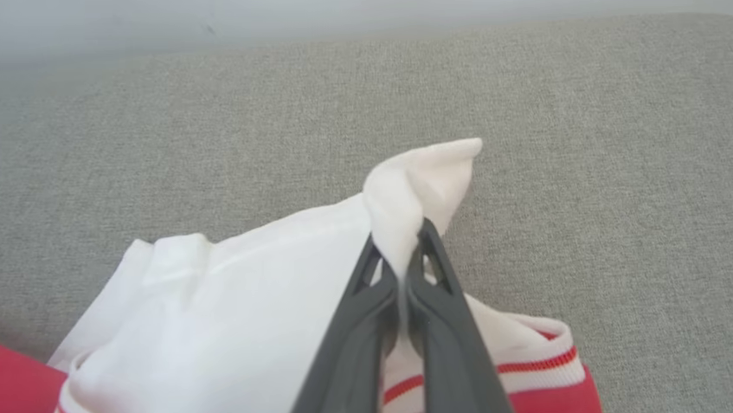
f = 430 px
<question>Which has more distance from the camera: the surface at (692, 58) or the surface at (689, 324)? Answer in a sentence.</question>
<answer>It's the surface at (692, 58).</answer>
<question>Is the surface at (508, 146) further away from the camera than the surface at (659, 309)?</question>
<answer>Yes.</answer>
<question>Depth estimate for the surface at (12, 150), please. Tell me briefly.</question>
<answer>Approximately 29.8 centimetres.</answer>
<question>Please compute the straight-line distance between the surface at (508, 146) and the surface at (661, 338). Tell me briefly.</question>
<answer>Straight line: 12.9 centimetres.</answer>
